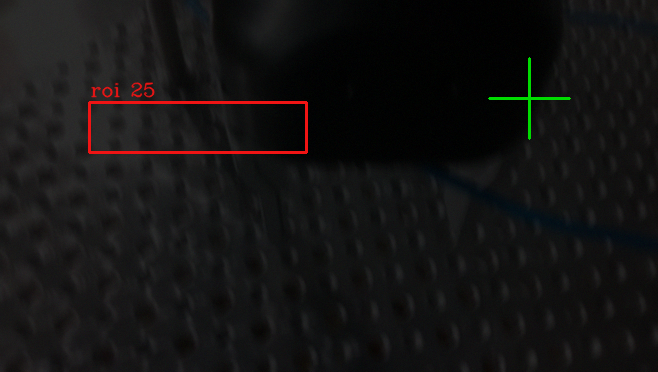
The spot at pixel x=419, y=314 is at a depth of 19.0 cm.
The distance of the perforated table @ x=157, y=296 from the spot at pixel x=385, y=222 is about 10.0 cm.
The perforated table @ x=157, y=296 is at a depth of 18.5 cm.
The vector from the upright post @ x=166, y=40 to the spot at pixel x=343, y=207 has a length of 11.6 cm.
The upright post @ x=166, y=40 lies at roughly 22.5 cm from the camera.
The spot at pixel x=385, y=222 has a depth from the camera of 21.2 cm.
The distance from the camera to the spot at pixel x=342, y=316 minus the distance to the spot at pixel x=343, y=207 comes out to -2.8 cm.
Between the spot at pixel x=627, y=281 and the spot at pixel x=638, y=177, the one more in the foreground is the spot at pixel x=627, y=281.
